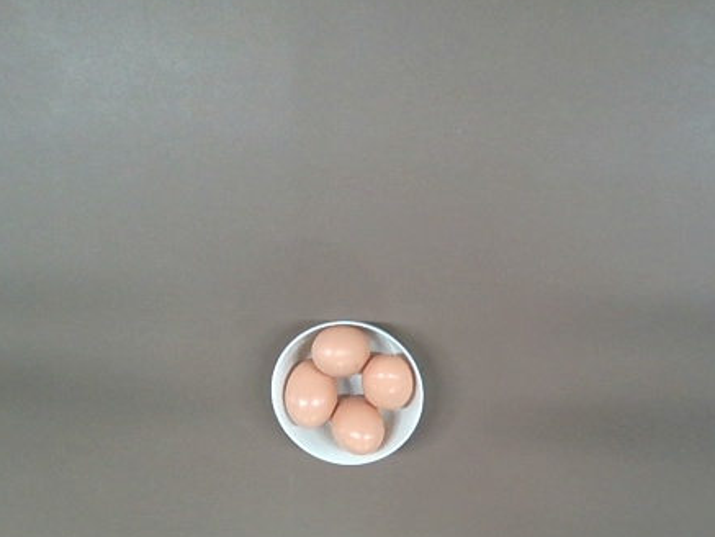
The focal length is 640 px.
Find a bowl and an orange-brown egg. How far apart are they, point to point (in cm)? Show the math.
Bowl: pixel (400, 421), depth: about 51.4 cm
Orange-brown egg: pixel (386, 375), depth: about 48.9 cm
Offset in the image plane: about 3.9 cm
Depth offset = 51.4 - 48.9 = 2.5 cm
Distance = sqrt(offset in the image plane^2 + depth offset^2) = sqrt(3.9^2 + 2.5^2) = 4.6 cm
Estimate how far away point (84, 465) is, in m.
0.574
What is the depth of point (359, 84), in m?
0.473
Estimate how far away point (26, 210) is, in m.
0.510
